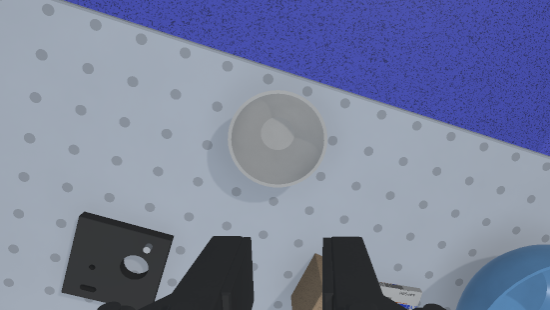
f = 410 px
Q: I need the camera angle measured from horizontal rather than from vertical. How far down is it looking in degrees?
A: about 75 deg
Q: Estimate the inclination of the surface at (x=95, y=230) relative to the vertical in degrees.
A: about 90 deg
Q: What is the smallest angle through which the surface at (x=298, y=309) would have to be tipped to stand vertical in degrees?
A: about 0 deg
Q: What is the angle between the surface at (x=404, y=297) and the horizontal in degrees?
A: about 0 deg
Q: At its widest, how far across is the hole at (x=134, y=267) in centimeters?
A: about 2.7 cm
